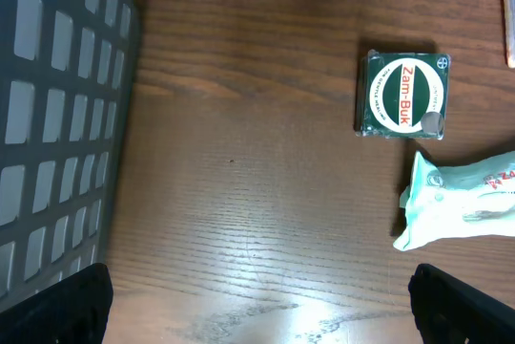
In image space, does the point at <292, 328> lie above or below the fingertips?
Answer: below
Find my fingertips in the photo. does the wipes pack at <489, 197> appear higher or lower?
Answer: higher
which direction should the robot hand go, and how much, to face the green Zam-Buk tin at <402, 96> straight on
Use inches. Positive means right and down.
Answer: [4.3, -0.9]
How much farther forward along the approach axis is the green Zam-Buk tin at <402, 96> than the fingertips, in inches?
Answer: 6.4
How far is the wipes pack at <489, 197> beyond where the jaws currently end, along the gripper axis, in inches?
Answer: 4.9
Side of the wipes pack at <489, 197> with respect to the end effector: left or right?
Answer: right
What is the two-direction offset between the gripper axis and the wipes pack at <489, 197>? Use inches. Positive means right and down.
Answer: [6.7, 1.7]
